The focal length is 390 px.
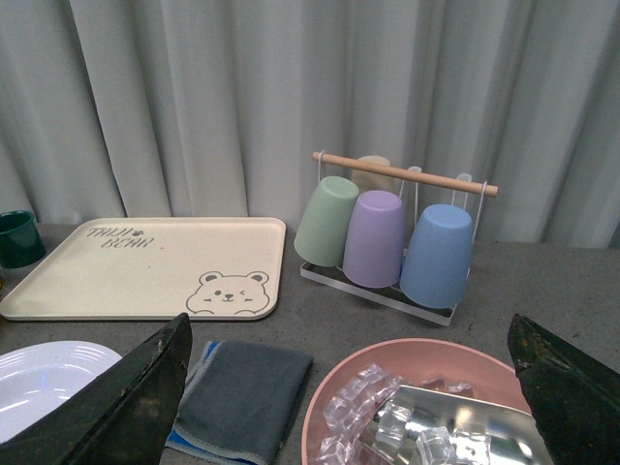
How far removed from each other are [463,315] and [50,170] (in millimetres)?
734

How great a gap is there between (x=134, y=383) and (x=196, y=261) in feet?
1.881

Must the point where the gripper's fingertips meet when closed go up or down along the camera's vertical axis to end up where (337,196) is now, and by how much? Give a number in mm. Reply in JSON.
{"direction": "up", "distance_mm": 73}

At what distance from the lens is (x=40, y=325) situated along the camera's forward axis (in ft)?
1.670

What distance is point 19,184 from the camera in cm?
71.0

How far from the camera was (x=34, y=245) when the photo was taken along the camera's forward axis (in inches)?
25.02

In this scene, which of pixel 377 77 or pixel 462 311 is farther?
pixel 377 77

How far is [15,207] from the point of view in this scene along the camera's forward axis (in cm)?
72.7

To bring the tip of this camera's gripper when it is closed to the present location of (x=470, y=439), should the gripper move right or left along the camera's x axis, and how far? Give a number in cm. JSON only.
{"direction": "right", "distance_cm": 10.9}

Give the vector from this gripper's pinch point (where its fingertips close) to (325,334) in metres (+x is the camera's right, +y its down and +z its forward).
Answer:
(0.011, 0.101, 0.387)

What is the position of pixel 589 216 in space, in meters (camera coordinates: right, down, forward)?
(0.481, -0.036, 0.658)

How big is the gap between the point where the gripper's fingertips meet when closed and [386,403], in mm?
246

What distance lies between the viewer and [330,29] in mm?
547

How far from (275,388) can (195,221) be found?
42.3 centimetres

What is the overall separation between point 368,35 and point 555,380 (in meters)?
0.591

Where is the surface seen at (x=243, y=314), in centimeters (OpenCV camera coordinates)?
(-8.9, 10.3, 51.7)

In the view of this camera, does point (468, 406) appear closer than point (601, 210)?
Yes

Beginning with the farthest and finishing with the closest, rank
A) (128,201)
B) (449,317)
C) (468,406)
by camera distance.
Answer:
(128,201)
(449,317)
(468,406)

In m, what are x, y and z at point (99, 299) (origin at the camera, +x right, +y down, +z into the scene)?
(-0.302, 0.090, 0.548)

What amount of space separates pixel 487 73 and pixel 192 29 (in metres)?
0.428

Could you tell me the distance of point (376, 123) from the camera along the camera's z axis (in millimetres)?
624

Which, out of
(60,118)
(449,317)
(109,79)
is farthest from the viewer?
(60,118)

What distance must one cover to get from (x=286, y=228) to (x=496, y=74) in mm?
418

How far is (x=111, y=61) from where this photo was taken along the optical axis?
56.3cm

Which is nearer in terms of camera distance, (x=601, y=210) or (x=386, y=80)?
(x=386, y=80)

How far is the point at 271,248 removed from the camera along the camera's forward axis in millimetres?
658

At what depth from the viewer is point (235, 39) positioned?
57.4 centimetres
